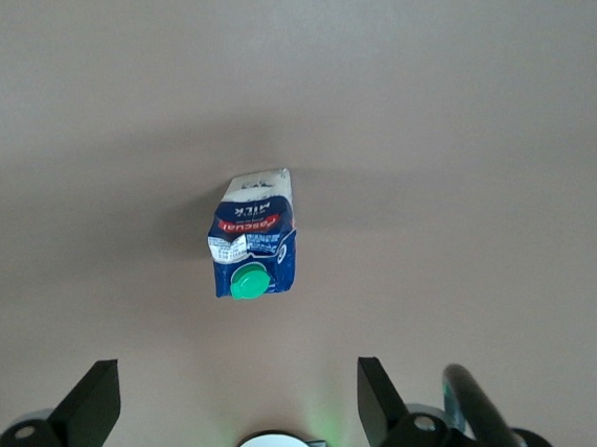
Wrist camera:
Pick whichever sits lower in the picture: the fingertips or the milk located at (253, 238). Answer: The fingertips
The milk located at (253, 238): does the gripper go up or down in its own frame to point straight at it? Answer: Up
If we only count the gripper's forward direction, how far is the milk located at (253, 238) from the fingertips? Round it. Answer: 18 cm
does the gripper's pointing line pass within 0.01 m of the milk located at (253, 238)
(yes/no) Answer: No
